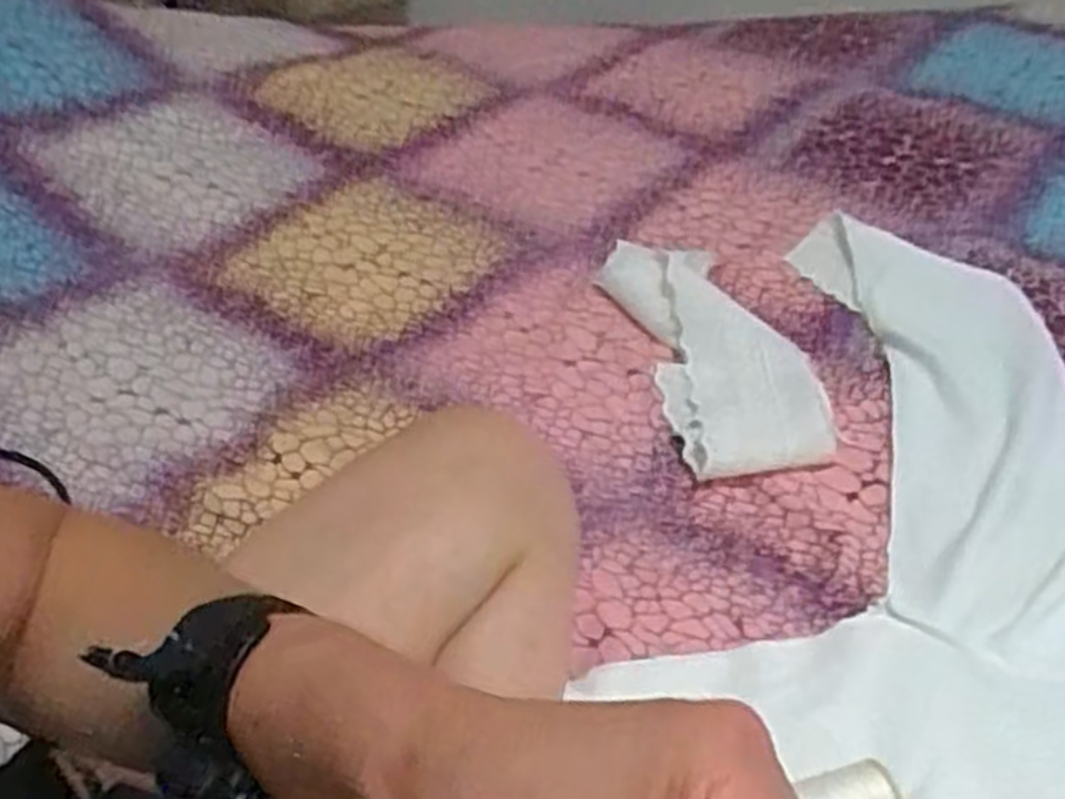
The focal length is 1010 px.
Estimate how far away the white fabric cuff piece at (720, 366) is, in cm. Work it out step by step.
Opposite edges: (629, 241), (745, 475)
True size ≈ 19.7 cm
Size in pixels = √((745 - 629)² + (475 - 241)²) = 261 px
Depth = focal length · true size / size in pixels = 1010 · 19.7 / 261 = 76.2 cm
